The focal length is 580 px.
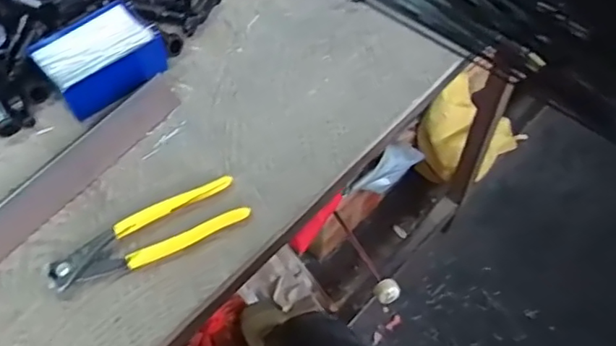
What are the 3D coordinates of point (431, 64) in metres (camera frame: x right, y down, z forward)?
(0.126, -0.112, 0.602)

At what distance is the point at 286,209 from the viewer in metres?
0.505

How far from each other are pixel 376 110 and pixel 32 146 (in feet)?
1.088

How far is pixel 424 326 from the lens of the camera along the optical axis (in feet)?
4.046

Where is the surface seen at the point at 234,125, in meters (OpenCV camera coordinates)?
(-0.071, -0.046, 0.557)

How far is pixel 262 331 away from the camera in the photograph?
105.4 cm

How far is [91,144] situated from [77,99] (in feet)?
0.166

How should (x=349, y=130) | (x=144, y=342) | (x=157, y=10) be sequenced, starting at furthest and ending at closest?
(x=157, y=10) > (x=349, y=130) > (x=144, y=342)

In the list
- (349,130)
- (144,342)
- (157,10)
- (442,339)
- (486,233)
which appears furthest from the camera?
(486,233)

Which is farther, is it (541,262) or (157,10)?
(541,262)

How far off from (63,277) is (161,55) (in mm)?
238

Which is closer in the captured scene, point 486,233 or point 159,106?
point 159,106

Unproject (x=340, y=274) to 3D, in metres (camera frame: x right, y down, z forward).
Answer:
(0.071, 0.226, 1.312)

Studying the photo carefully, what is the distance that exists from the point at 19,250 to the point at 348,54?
1.211ft

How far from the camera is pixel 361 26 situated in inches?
24.96

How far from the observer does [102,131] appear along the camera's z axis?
53.7cm

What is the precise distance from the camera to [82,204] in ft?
1.668

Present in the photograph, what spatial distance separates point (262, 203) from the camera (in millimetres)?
505

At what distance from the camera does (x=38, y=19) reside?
22.68 inches

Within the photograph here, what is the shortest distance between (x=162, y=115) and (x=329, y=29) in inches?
8.24

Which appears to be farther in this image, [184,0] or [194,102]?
[184,0]

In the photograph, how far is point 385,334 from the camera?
1229 mm

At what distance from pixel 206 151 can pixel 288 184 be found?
86mm
